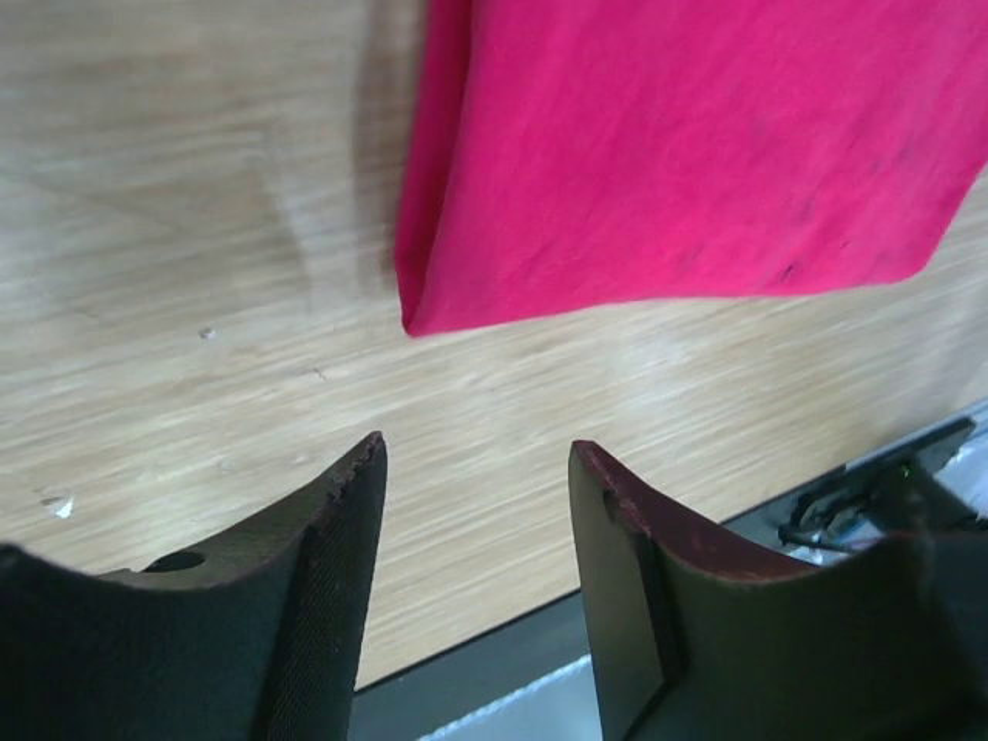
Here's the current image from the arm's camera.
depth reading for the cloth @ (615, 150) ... 160 millimeters.
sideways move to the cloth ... Right: 36 millimeters.
